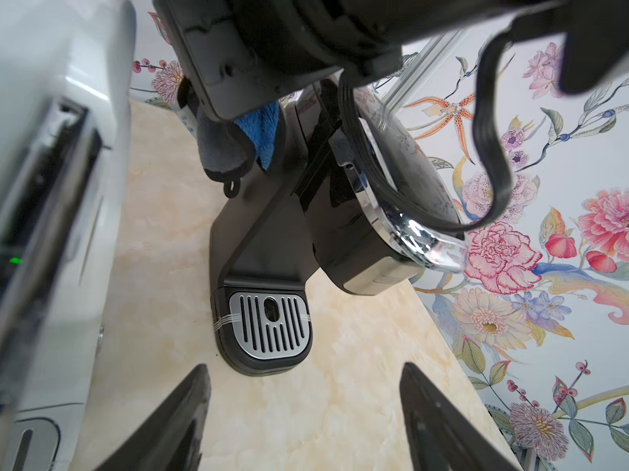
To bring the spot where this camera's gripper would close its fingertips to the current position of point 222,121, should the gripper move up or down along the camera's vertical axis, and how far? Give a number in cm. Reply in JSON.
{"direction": "up", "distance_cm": 9.2}

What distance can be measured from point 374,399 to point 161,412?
1.149 ft

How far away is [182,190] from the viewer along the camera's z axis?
13.97 inches

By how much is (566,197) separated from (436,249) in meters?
0.502

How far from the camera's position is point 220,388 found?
0.253 m

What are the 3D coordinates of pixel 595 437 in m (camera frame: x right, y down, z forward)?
(0.474, 0.319, 0.467)

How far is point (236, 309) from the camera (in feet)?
0.901

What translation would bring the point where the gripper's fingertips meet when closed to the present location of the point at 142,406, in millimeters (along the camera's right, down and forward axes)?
(-136, 80, 114)

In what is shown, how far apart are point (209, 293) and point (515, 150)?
608 millimetres

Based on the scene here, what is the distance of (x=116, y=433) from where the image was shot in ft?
0.636

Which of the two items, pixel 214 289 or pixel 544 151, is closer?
pixel 214 289

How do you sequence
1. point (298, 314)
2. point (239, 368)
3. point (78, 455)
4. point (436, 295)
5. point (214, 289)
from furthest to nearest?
1. point (436, 295)
2. point (298, 314)
3. point (214, 289)
4. point (239, 368)
5. point (78, 455)

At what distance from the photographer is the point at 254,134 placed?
0.483 feet

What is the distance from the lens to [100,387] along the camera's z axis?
201 mm

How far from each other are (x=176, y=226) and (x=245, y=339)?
158 millimetres

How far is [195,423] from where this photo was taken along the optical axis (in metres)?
0.082

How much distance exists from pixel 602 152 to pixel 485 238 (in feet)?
0.706

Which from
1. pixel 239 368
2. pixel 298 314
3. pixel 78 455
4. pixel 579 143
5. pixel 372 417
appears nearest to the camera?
pixel 78 455

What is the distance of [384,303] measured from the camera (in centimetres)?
49.3

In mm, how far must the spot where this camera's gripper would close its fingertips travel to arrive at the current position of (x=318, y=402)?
249

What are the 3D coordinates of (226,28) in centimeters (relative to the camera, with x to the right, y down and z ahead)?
(-3.3, -7.2, 9.5)

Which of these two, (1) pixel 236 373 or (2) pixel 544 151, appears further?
(2) pixel 544 151

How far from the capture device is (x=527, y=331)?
524 millimetres

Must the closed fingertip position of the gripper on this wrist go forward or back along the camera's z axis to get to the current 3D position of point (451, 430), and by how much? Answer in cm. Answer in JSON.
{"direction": "back", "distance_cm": 2.9}

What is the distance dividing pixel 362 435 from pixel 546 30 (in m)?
0.369

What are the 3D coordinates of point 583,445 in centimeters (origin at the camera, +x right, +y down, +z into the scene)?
(46.3, 33.9, 47.6)
